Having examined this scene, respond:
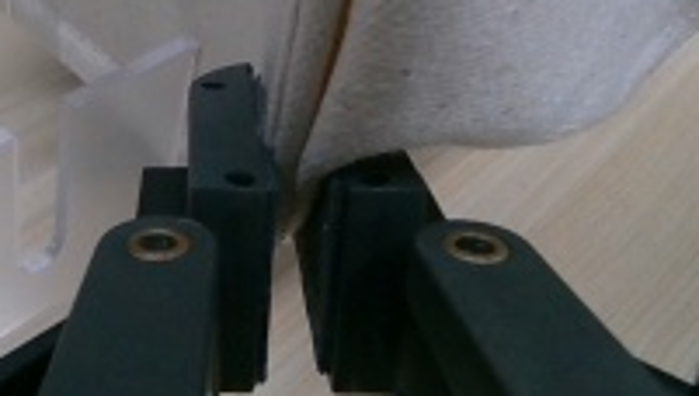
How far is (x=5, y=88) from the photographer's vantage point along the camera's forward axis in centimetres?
19.7

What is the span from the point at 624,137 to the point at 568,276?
0.211ft

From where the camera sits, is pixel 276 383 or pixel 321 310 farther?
pixel 276 383

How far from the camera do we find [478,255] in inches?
3.17

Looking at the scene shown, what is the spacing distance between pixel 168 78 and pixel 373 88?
57mm

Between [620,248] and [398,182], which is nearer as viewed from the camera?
[398,182]

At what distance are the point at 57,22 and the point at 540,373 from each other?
150 mm

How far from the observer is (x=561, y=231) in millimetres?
222

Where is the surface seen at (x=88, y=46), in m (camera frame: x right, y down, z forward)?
(-0.062, -0.036, 0.172)

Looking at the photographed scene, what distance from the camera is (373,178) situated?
90mm

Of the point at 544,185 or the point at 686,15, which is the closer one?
the point at 686,15

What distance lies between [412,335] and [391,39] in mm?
33

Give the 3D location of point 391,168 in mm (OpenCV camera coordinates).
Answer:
(5, -4, 92)

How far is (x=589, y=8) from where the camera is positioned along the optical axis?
0.09 meters

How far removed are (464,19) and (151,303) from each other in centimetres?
4.5

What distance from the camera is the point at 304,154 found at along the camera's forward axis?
9.5 centimetres

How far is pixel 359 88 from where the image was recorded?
0.09 meters

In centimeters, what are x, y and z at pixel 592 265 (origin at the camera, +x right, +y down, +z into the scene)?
(6.4, 1.8, 21.7)

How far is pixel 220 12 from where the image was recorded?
124mm

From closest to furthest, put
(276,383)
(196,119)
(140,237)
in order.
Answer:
1. (140,237)
2. (196,119)
3. (276,383)

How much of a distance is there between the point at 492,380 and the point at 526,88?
4.5cm

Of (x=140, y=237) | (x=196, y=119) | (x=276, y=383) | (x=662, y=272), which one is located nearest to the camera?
(x=140, y=237)

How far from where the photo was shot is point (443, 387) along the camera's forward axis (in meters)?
0.08
